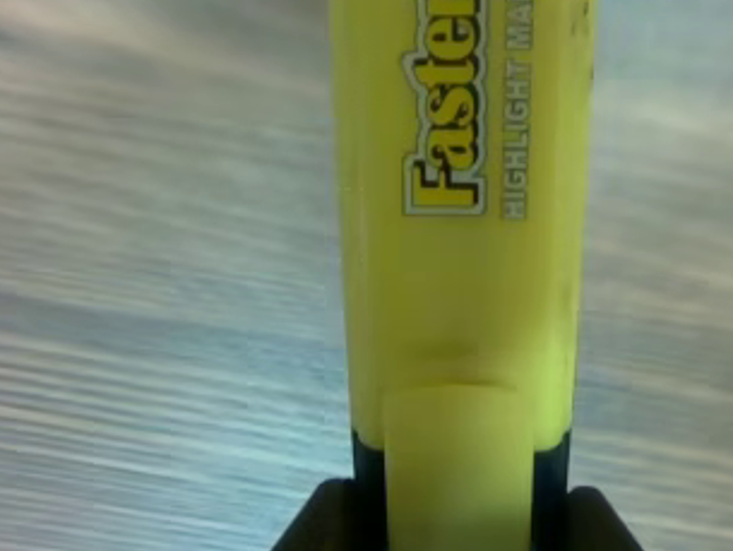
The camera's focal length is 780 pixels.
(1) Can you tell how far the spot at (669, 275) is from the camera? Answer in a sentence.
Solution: Relative to the camera, the spot at (669, 275) sits at a depth of 18.0 centimetres.
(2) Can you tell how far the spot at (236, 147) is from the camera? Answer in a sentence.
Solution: Relative to the camera, the spot at (236, 147) sits at a depth of 18.3 centimetres.
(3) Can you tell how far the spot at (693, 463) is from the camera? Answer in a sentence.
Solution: Relative to the camera, the spot at (693, 463) sits at a depth of 19.5 centimetres.
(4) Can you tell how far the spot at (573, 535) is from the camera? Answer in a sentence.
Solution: Relative to the camera, the spot at (573, 535) sits at a depth of 7.9 centimetres.
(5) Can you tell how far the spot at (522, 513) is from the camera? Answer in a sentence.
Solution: Relative to the camera, the spot at (522, 513) sits at a depth of 8.2 centimetres.
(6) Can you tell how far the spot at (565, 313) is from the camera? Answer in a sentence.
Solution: Relative to the camera, the spot at (565, 313) sits at a depth of 7.8 centimetres.
